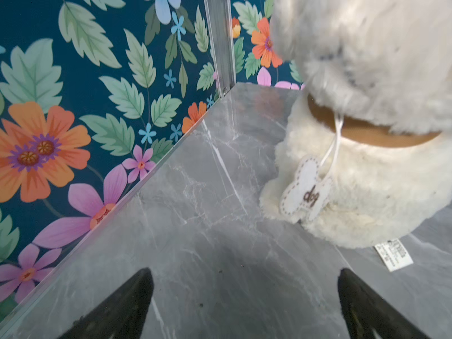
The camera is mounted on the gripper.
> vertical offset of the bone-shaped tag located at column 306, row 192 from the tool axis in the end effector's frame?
0.028 meters up
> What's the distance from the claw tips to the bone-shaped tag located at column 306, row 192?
0.053 meters
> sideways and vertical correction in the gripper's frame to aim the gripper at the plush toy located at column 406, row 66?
0.060 meters right, 0.089 meters up
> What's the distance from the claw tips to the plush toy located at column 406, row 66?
0.109 meters
